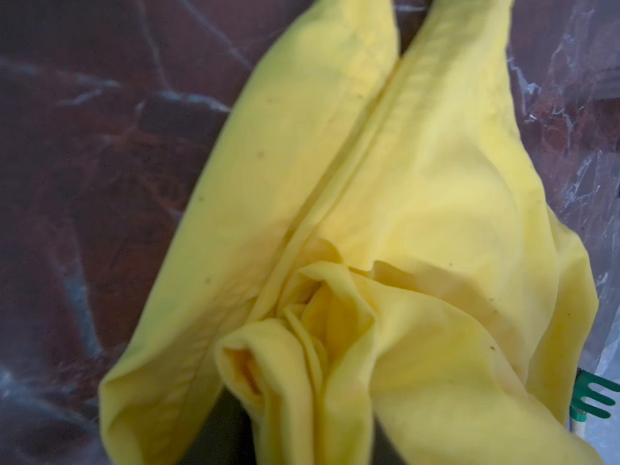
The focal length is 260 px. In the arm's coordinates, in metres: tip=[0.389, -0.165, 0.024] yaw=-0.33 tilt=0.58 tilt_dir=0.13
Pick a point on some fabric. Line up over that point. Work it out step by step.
Fabric: at (345, 165)
Where the gripper would land: (275, 358)
Gap right in the image ≈ 0.020 m
Gap up in the image ≈ 0.071 m
Image right, in the arm's axes = (cos(yaw), sin(yaw)) = (cos(-0.33), sin(-0.33)) = (0.946, -0.324)
Image up, in the arm's axes = (-sin(yaw), cos(yaw)) = (0.324, 0.946)
Move = gap right × image right + gap up × image up = 0.020 × (0.946, -0.324) + 0.071 × (0.324, 0.946) = (0.042, 0.061) m
New position = tip + move = (0.389, -0.165) + (0.042, 0.061) = (0.431, -0.104) m
Distance to move = √(0.042² + 0.061²) = 0.074 m
Lined up to begin with (within 0.02 m)? 0.074 ≥ 0.02, so no
